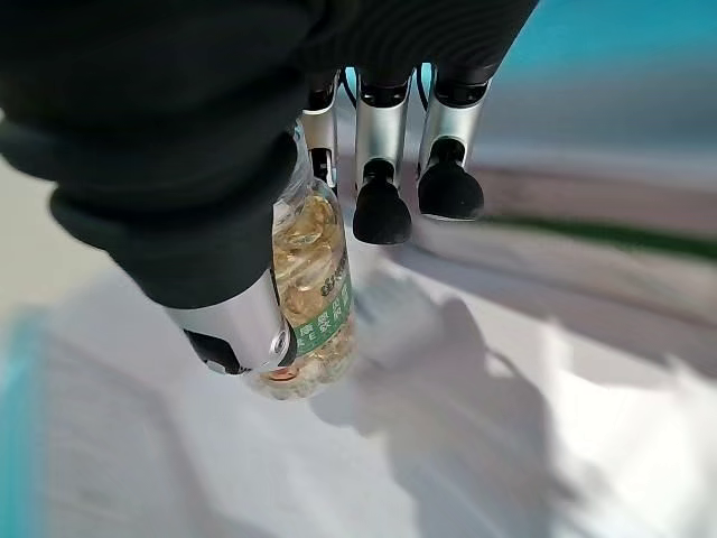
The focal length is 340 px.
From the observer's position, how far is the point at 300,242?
0.356 feet

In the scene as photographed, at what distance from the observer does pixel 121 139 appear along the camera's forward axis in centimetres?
4.5

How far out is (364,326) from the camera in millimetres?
245

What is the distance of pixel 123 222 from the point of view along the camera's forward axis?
0.053 meters

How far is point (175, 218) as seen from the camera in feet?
0.179

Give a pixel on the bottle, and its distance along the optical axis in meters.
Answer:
(309, 294), 0.117 meters

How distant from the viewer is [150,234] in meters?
0.054
